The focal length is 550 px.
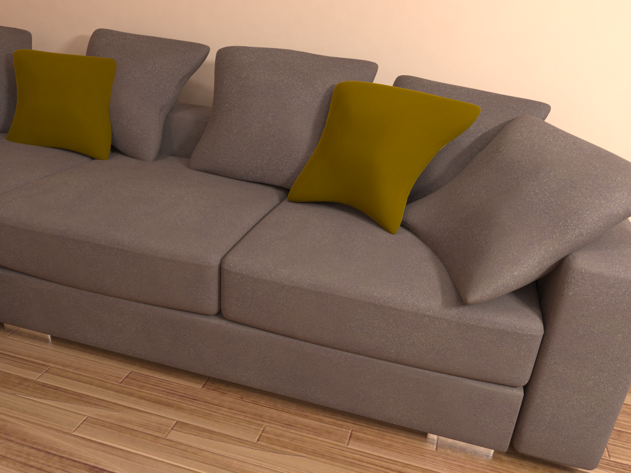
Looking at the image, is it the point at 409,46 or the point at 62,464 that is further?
the point at 409,46

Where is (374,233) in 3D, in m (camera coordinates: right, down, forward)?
(0.22, -0.01, 1.99)

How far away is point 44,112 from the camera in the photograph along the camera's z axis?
2.58 m

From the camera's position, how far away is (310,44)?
287 cm

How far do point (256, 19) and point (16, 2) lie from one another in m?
1.52

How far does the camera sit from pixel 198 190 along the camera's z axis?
7.43 feet

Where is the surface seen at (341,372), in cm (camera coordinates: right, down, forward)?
(9, 45, 182)

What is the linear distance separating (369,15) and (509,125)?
3.70 ft

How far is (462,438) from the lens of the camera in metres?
1.79

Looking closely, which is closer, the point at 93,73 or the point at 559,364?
the point at 559,364

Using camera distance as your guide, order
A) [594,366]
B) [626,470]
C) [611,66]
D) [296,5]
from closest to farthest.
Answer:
[594,366], [626,470], [611,66], [296,5]

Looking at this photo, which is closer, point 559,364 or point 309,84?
point 559,364

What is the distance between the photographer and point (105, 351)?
216 cm

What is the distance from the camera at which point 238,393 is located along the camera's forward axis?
2005 mm

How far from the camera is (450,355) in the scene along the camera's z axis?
5.49 ft

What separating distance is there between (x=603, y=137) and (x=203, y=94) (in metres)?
2.13

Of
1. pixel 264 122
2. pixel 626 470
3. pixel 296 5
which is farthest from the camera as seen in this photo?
pixel 296 5

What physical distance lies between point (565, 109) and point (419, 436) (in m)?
1.75

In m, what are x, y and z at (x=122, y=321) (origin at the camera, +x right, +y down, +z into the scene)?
(-0.71, 0.31, 2.00)

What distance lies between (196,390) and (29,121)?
157cm

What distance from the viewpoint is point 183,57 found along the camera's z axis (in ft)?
8.79

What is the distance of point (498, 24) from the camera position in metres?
2.60

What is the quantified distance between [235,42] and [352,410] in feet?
6.78
